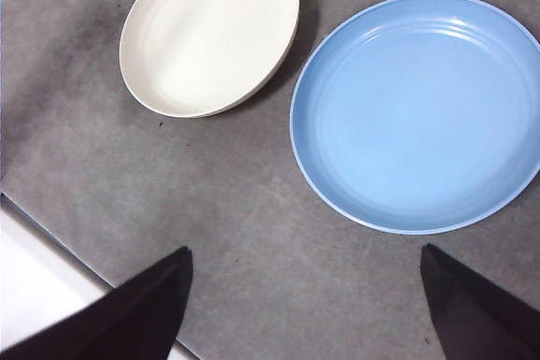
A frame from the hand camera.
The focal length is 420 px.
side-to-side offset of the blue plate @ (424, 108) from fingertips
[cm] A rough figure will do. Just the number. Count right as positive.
10
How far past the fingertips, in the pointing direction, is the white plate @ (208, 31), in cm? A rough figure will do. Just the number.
36
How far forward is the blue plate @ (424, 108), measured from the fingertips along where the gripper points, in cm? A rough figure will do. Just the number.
23
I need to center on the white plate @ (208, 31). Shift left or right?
left
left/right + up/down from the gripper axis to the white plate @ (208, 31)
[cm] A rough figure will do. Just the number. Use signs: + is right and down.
-10, -4
